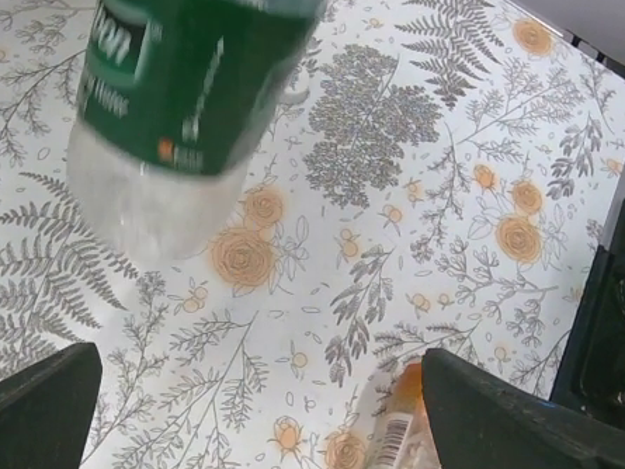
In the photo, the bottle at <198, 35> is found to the left of the gripper.
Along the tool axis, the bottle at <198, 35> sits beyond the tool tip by 6.8 cm.
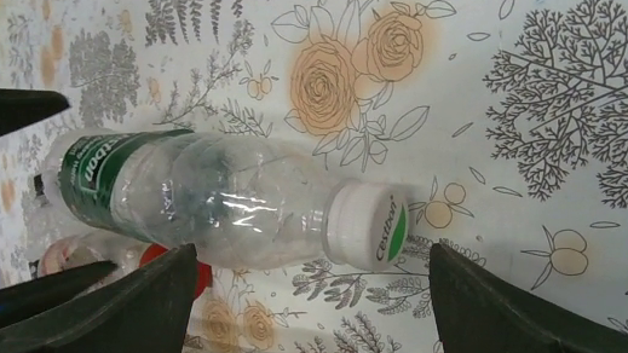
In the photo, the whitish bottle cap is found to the right of the gripper.
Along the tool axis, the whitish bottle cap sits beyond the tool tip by 1.7 cm.
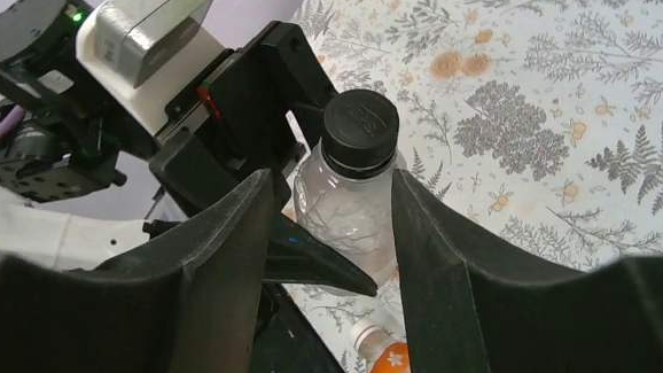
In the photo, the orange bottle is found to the right of the gripper.
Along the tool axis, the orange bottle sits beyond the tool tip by 1.1 cm.
